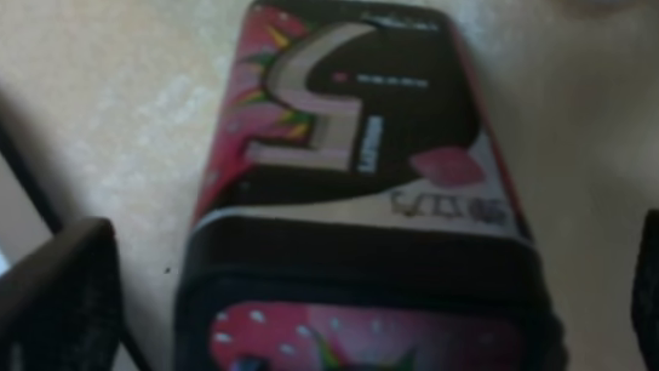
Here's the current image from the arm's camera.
Before approaching the box at 360,189, the arm must first move 0 centimeters to the left and 3 centimeters up.
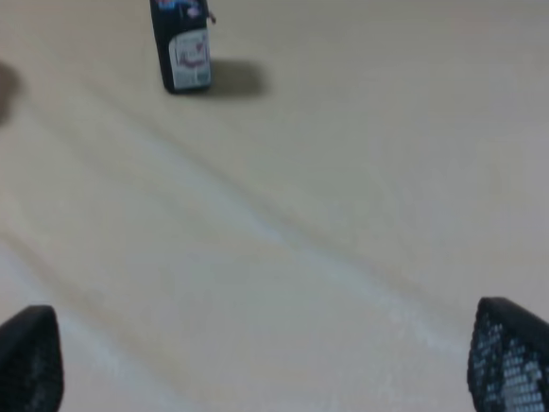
Before approaching the box at 180,38, the arm must first move 4 centimeters to the left and 1 centimeter up.
